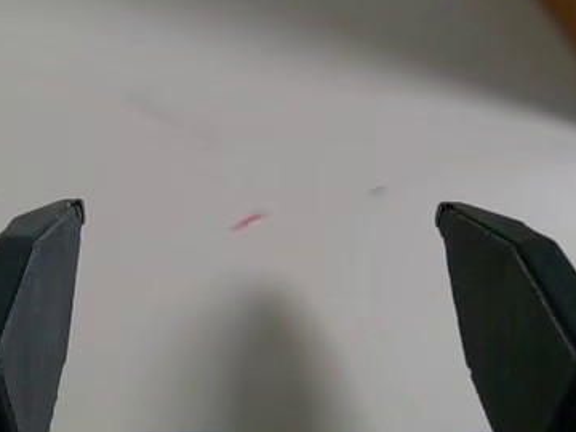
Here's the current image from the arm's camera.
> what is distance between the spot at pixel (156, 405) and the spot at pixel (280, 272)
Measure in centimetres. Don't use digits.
four centimetres
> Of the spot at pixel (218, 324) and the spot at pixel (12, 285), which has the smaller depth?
the spot at pixel (12, 285)
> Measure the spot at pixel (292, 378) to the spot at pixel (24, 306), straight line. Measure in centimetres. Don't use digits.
seven centimetres
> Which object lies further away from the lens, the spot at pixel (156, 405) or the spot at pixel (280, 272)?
the spot at pixel (280, 272)
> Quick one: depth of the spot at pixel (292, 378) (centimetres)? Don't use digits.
thirteen centimetres
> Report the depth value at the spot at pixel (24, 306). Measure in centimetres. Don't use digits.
seven centimetres
